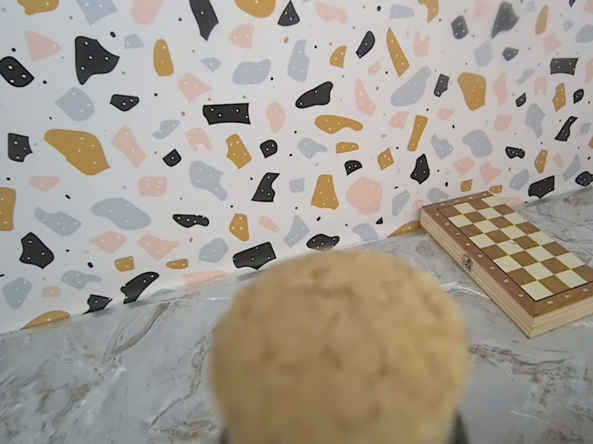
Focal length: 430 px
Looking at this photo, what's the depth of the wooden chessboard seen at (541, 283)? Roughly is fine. 20 in.
